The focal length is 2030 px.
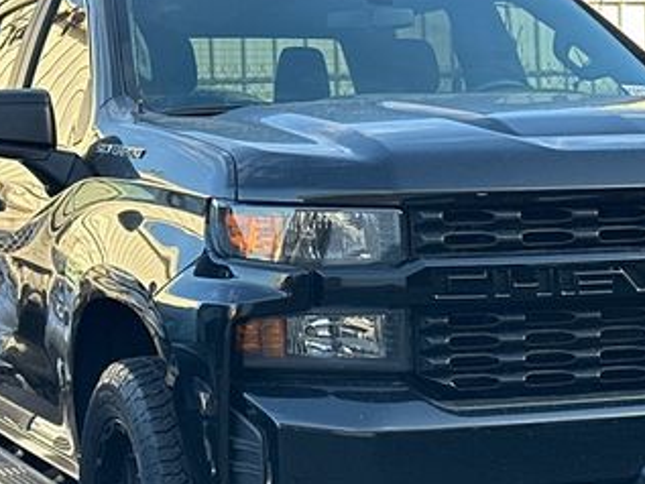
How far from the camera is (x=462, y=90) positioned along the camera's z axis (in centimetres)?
558

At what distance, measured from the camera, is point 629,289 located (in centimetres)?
439

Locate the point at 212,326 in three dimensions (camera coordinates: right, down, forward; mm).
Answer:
(-233, 180, 4334)

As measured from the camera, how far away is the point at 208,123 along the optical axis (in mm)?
4997

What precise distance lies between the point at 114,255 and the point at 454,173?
0.99 metres

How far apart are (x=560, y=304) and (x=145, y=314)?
96 cm

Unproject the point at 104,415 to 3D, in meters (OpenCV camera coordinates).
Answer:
(-0.52, 0.41, 4.84)

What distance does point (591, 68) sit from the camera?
19.5 ft

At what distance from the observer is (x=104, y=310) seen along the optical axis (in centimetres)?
514

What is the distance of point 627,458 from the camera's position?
14.1 feet

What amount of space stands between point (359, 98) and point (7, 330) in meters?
1.33

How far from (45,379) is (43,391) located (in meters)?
0.09

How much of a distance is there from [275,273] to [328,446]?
39 cm

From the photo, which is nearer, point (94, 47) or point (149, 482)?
point (149, 482)

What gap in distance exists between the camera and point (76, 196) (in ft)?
17.6

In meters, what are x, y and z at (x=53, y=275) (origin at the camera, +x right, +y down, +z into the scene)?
(-0.71, 0.09, 5.39)

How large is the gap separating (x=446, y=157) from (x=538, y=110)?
2.09 feet

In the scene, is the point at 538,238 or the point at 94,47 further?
the point at 94,47

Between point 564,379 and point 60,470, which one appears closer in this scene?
point 564,379

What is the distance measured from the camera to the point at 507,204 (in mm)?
4321

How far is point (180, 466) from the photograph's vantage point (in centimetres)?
454
